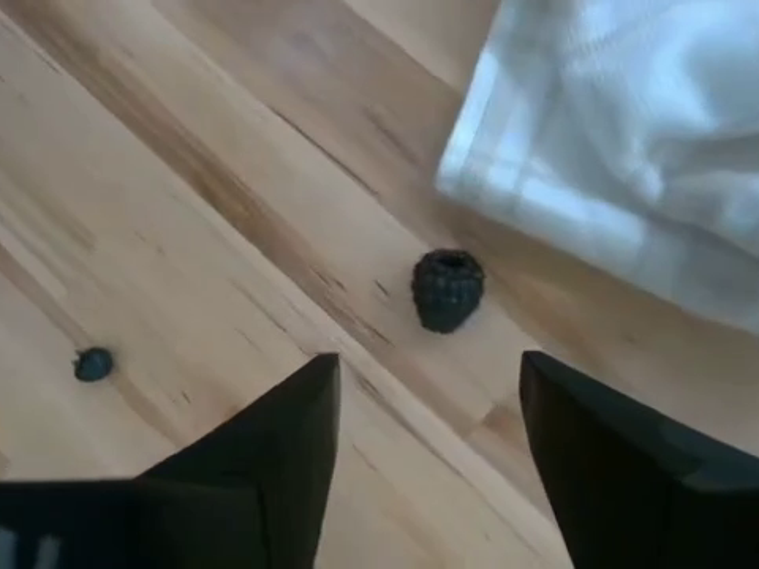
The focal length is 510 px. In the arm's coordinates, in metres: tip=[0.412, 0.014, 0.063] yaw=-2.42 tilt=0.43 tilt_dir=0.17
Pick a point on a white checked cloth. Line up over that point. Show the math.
White checked cloth: at (668, 141)
Going straight down, the gripper lands at: (490, 316)
Error right in the image ≈ 0.047 m
Error up in the image ≈ 0.052 m
Image right, in the arm's axes = (cos(yaw), sin(yaw)) = (cos(-2.42), sin(-2.42)) = (-0.751, -0.661)
Image up, in the arm's axes = (-sin(yaw), cos(yaw)) = (0.661, -0.751)
Move = error right × image right + error up × image up = 0.047 × (-0.751, -0.661) + 0.052 × (0.661, -0.751) = (-0.001, -0.070) m
New position = tip + move = (0.412, 0.014) + (-0.001, -0.070) = (0.411, -0.056) m
Distance to move = √((-0.001)² + (-0.070)²) = 0.070 m
Lined up before moving (within 0.02 m)? 0.070 ≥ 0.02, so no
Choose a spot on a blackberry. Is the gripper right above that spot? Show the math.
Blackberry: at (446, 271)
Going straight down, the gripper lands at: (490, 316)
Error right in the image ≈ -0.010 m
Error up in the image ≈ 0.017 m
Image right, in the arm's axes = (cos(yaw), sin(yaw)) = (cos(-2.42), sin(-2.42)) = (-0.751, -0.661)
Image up, in the arm's axes = (-sin(yaw), cos(yaw)) = (0.661, -0.751)
Move = error right × image right + error up × image up = -0.010 × (-0.751, -0.661) + 0.017 × (0.661, -0.751) = (0.019, -0.006) m
New position = tip + move = (0.412, 0.014) + (0.019, -0.006) = (0.431, 0.008) m
Distance to move = √(0.019² + (-0.006)²) = 0.01992 m
Lined up (within 0.02 m)? 0.01992 < 0.02, so yes
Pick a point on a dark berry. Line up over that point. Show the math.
Dark berry: at (95, 364)
Going straight down, the gripper lands at: (490, 316)
Error right in the image ≈ -0.162 m
Error up in the image ≈ -0.029 m
Image right, in the arm's axes = (cos(yaw), sin(yaw)) = (cos(-2.42), sin(-2.42)) = (-0.751, -0.661)
Image up, in the arm's axes = (-sin(yaw), cos(yaw)) = (0.661, -0.751)
Move = error right × image right + error up × image up = -0.162 × (-0.751, -0.661) + (-0.029) × (0.661, -0.751) = (0.102, 0.129) m
New position = tip + move = (0.412, 0.014) + (0.102, 0.129) = (0.514, 0.143) m
Distance to move = √(0.102² + 0.129²) = 0.164 m
Lined up before moving (within 0.02 m)? 0.164 ≥ 0.02, so no
